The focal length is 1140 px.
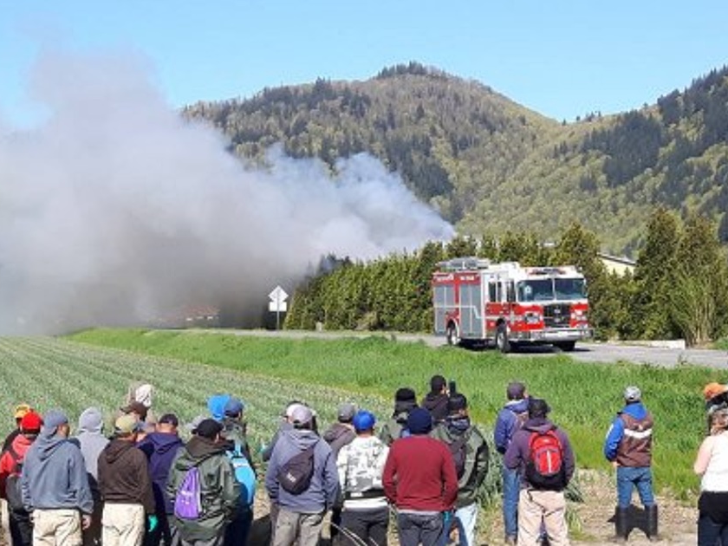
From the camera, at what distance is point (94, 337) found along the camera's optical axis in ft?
248

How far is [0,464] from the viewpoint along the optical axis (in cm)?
1145

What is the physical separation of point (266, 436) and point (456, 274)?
26006mm

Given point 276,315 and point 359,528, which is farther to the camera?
point 276,315

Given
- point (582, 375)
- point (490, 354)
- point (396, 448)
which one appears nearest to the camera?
point (396, 448)

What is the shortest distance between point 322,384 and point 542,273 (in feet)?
30.6

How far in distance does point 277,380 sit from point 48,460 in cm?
3025

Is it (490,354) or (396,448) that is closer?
(396,448)

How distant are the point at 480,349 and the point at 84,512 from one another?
3607cm

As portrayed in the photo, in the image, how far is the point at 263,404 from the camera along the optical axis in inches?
1157

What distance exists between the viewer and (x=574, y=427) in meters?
24.0

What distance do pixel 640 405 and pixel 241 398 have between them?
60.5ft

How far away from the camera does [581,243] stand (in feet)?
194

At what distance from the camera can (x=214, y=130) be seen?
7588 cm

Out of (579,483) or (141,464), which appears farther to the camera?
(579,483)

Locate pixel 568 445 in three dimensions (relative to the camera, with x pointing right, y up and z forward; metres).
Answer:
(2.02, -1.71, 11.34)

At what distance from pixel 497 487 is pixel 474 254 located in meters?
52.0

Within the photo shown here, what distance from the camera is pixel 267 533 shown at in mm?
14143

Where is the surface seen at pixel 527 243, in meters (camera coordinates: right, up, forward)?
(9.10, 1.62, 63.69)

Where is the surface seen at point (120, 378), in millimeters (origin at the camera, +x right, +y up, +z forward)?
(-8592, -3709, 39966)

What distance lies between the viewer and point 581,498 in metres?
16.2

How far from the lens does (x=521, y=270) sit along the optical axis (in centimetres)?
4187

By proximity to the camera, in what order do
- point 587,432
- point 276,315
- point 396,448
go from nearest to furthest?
point 396,448, point 587,432, point 276,315
